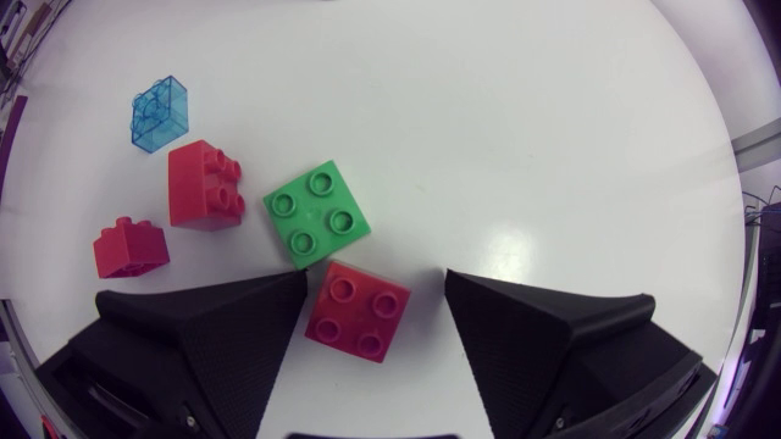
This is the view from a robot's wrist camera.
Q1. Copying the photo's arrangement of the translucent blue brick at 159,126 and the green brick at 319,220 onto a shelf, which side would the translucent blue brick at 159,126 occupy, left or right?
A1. left

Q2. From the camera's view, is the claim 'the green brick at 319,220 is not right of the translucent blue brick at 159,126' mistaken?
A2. yes

